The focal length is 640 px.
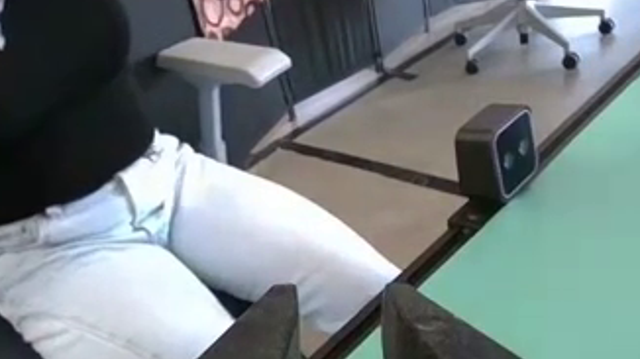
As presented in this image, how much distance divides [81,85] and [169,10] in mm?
412

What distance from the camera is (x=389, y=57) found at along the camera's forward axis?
280.2 centimetres

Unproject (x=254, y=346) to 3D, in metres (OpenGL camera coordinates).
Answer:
(-0.008, -0.021, -0.078)

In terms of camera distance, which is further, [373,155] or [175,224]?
[373,155]

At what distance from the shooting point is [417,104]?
243.4 cm

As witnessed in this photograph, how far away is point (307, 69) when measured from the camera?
2506 millimetres

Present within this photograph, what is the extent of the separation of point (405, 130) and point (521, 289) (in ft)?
6.47

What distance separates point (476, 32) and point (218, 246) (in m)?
2.39

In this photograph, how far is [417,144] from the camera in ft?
7.06

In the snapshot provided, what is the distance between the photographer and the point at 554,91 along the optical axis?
2.29 m

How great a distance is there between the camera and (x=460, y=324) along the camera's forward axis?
0.09 metres

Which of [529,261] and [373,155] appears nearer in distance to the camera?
[529,261]

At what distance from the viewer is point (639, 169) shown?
1.289 feet

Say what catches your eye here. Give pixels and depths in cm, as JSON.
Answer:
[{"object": "person", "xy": [61, 155], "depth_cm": 70.2}]

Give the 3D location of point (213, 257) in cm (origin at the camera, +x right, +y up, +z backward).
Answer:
(-14.4, -10.5, -84.4)

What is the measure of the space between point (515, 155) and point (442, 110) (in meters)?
2.00

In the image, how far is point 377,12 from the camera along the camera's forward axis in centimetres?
269.1

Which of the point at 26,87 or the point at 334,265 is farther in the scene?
the point at 334,265
